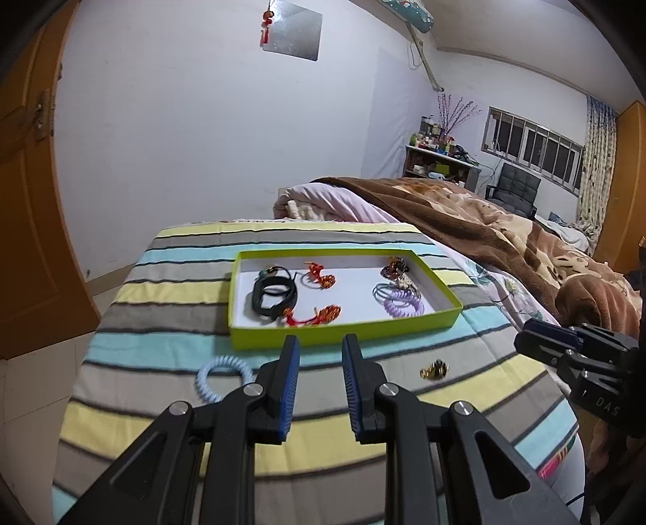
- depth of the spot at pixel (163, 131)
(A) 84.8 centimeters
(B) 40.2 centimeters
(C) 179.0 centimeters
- (A)
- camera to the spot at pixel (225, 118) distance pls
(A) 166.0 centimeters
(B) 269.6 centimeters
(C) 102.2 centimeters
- (C)
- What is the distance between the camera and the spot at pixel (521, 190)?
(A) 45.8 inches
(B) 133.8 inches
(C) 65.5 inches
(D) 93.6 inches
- (C)
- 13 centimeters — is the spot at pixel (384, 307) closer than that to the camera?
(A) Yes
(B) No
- (B)
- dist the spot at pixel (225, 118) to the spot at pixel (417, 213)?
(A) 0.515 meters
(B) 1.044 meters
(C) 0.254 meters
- (B)
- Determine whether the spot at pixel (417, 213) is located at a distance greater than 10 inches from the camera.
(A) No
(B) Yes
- (B)
